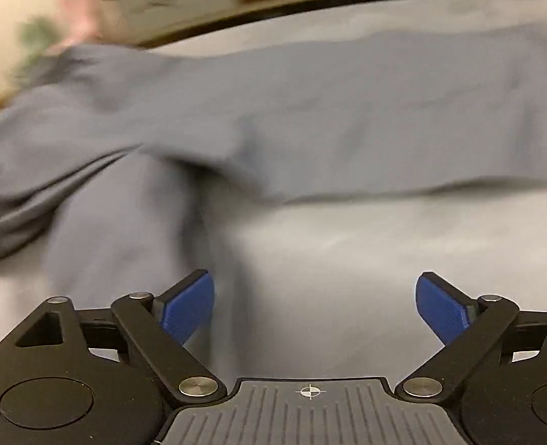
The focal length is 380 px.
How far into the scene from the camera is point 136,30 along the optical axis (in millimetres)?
1595

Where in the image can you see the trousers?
(408,113)

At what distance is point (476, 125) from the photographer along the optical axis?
0.958 ft

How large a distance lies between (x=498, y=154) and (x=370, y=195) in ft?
0.378

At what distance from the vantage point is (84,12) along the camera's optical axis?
1853mm

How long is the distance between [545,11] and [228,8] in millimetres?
1372

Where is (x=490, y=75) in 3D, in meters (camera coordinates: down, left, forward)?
(-0.152, -0.223, 0.325)

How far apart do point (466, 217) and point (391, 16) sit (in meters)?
0.356

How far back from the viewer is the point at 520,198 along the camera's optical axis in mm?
239

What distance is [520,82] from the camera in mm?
305

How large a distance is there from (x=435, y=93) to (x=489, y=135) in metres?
0.077

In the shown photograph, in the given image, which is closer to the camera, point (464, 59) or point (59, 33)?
point (464, 59)

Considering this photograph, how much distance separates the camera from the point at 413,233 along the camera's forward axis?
0.827ft

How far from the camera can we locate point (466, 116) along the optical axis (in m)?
0.301

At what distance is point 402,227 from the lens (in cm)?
25.8

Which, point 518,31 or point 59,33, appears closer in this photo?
point 518,31

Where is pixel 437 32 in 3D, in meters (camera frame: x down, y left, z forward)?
(-0.236, -0.200, 0.395)
